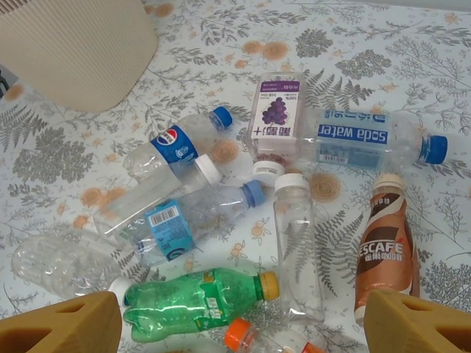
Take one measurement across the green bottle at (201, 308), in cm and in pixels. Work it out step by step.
True span ≈ 5.8 cm
Edge pixels: (194, 272), (206, 330)
Span in the image = √((206 − 194)² + (330 − 272)²) = 59 px
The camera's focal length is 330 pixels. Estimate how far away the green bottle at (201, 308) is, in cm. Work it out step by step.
Distance from the camera = focal length × true span ÷ span in the image = 330 × 5.8 ÷ 59 = 32.4 cm
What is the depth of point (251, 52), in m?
0.543
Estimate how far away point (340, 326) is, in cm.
34.6
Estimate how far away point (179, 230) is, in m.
0.362
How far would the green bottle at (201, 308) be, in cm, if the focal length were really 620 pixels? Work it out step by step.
Distance from the camera = focal length × true span ÷ span in the image = 620 × 5.8 ÷ 59 = 60.9 cm
